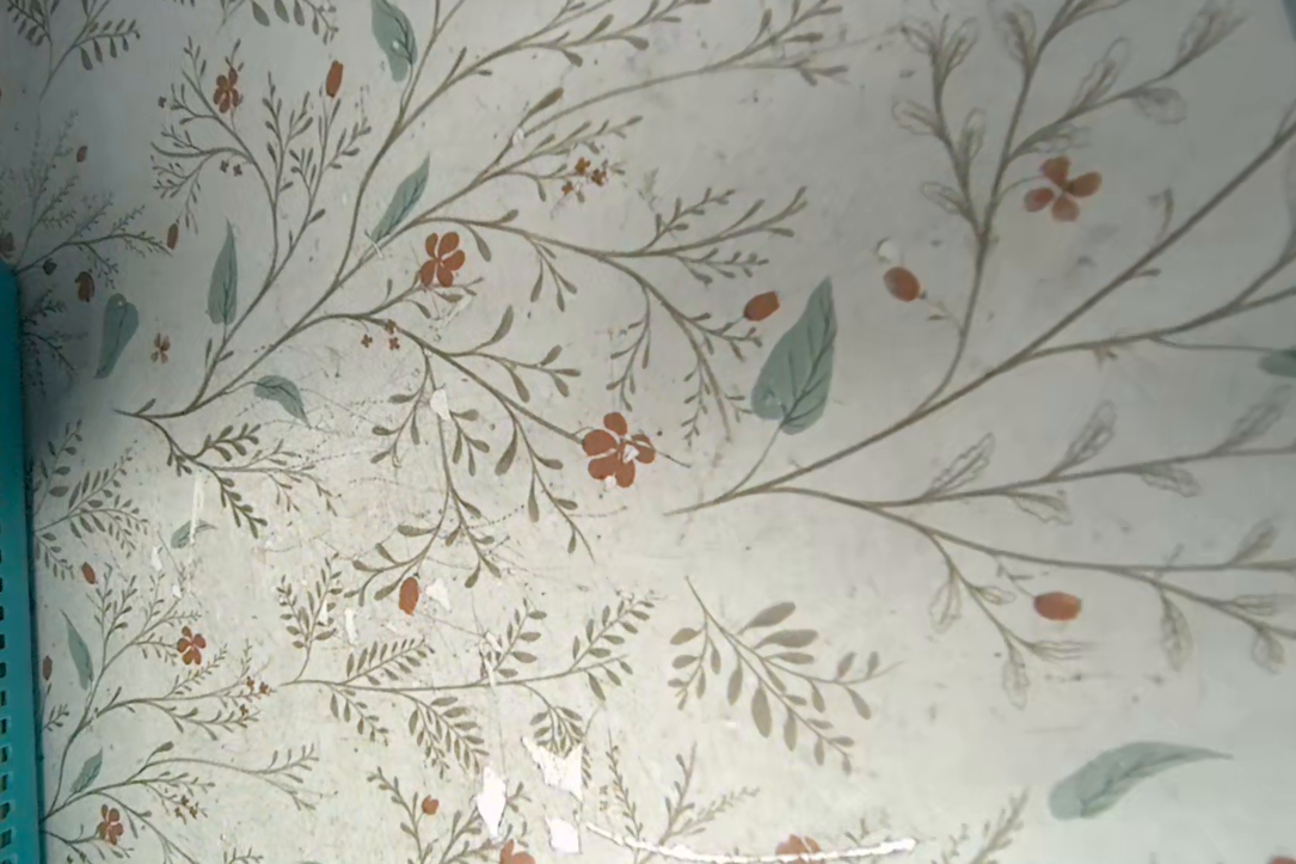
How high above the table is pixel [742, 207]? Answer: Its height is 0.0 centimetres.
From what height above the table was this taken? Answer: It's 19.5 centimetres up.
